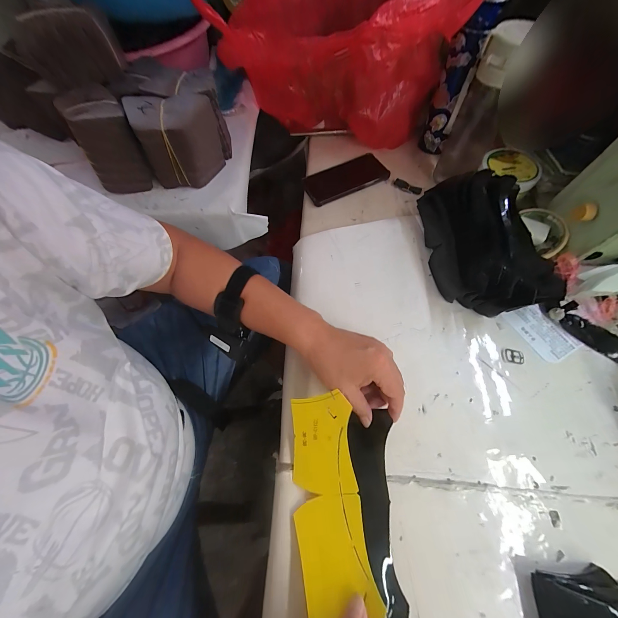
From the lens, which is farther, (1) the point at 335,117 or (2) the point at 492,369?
(1) the point at 335,117

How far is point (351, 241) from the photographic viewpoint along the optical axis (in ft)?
1.585

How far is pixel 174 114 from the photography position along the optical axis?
1.539 feet

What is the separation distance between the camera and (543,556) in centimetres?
28.3

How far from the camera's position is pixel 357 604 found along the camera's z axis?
0.782ft

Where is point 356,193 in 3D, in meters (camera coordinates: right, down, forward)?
(0.098, -0.241, 0.559)

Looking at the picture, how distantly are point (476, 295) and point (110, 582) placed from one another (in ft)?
1.734

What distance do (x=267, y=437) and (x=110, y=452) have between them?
83.4cm

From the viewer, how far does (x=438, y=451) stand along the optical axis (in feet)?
1.074

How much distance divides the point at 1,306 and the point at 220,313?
19.0cm

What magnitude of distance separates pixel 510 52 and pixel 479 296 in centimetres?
32.7

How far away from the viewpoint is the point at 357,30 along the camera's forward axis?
458 mm

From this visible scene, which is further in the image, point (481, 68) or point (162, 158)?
point (162, 158)

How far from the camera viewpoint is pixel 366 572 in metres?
0.251

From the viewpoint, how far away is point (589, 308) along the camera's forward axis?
0.397 meters

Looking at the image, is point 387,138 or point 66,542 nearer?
point 66,542

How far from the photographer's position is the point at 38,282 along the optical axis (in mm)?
208

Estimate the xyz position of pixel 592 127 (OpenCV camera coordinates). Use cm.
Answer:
(50.3, -32.2, 47.5)

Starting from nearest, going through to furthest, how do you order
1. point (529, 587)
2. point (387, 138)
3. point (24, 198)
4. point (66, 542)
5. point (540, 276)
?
point (24, 198) < point (66, 542) < point (529, 587) < point (540, 276) < point (387, 138)

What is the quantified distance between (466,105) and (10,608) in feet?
2.670

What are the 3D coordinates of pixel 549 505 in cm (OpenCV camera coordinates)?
(26.8, 21.9, 29.9)

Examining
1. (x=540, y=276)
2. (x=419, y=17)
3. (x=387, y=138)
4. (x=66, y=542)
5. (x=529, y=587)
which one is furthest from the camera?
(x=387, y=138)

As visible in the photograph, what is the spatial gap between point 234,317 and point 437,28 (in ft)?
1.798
